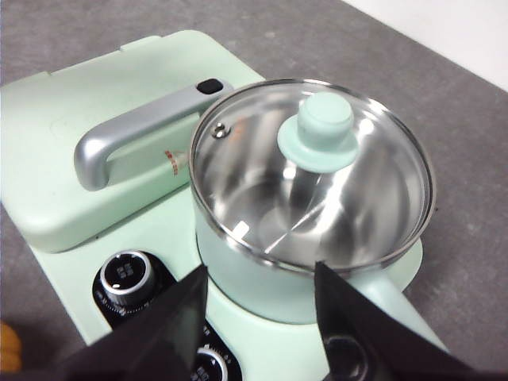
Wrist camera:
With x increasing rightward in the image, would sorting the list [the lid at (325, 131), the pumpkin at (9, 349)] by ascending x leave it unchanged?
no
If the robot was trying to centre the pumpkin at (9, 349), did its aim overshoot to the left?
no
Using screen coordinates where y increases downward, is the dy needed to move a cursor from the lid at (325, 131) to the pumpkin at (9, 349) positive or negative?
positive
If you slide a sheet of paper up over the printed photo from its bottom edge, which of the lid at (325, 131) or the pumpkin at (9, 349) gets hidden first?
the pumpkin
